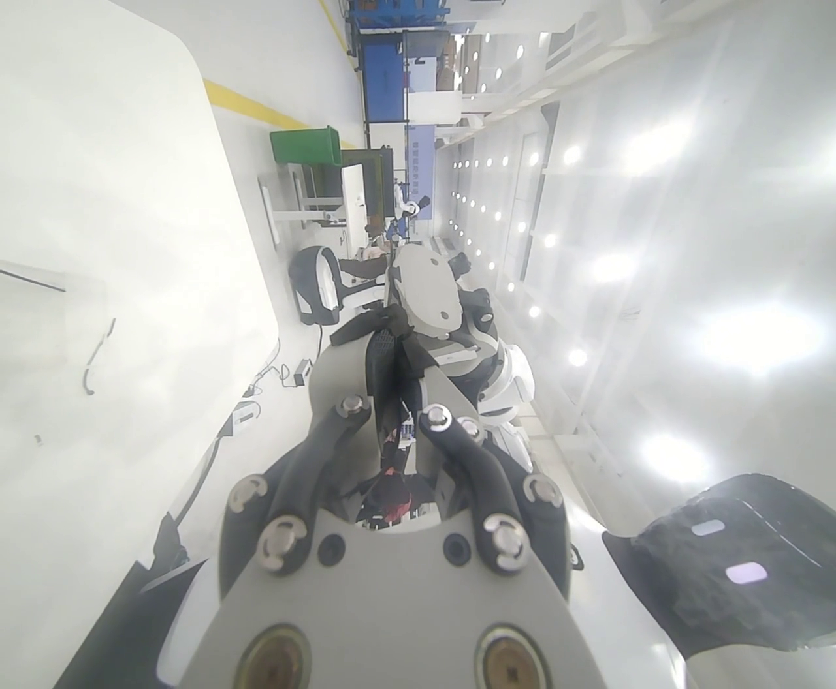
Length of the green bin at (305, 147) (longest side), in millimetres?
Approx. 500 mm

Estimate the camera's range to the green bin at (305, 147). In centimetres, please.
Approx. 216.3 cm

